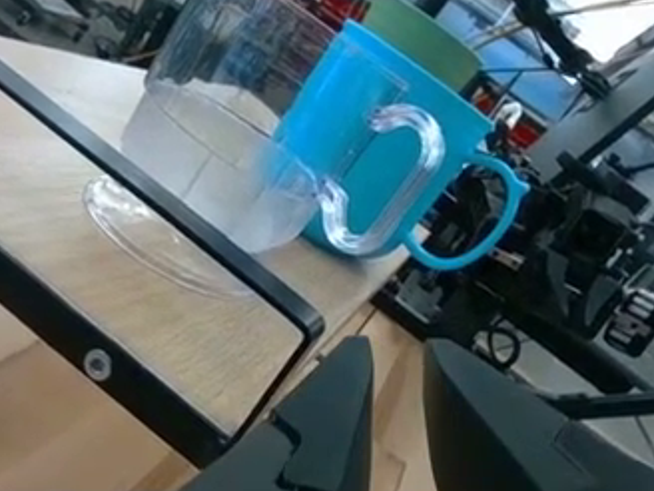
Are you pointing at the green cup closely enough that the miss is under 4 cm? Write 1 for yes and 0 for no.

0

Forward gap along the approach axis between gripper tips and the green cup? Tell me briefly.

Looks like 32.1 cm.

